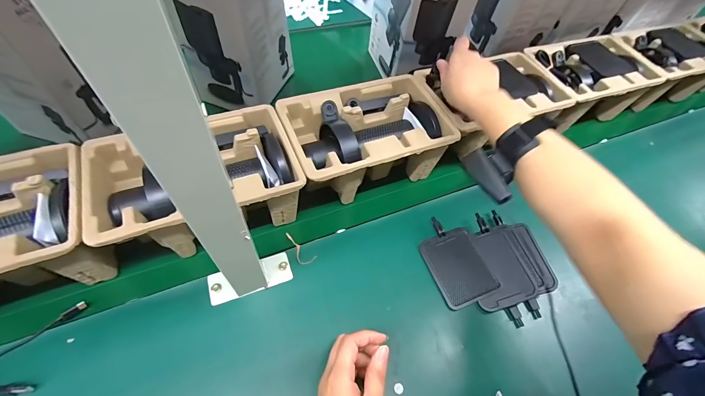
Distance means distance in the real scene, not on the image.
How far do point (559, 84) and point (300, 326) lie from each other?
1.821 ft

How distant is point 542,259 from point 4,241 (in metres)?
0.602

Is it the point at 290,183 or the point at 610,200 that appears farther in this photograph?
the point at 290,183

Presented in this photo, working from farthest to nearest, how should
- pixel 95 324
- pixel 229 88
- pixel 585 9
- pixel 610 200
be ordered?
pixel 585 9, pixel 229 88, pixel 95 324, pixel 610 200

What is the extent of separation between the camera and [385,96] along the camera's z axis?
0.498 metres

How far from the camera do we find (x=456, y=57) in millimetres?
430

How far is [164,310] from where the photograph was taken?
1.245ft

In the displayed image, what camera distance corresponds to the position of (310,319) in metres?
0.396

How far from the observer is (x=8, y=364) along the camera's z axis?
33.2 cm

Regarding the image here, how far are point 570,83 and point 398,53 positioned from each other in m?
0.299

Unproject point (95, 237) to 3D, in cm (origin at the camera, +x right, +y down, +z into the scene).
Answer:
(-25.2, 3.8, 31.0)

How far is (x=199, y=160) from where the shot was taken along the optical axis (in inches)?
7.58

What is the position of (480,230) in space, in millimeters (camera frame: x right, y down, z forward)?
(188, 48, 464)

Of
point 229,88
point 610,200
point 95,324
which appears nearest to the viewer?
point 610,200

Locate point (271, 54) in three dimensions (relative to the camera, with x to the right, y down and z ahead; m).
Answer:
(-0.138, -0.244, 0.538)

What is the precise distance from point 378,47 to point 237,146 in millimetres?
402

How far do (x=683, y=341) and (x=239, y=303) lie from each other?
40.0 centimetres

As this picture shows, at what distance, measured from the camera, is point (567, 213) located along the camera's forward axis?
31.6 cm

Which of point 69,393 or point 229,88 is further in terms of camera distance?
point 229,88

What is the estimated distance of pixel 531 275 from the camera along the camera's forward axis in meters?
0.420

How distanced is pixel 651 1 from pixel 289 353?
0.937 meters

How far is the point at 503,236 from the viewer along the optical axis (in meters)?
0.453

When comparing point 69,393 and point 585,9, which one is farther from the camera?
point 585,9
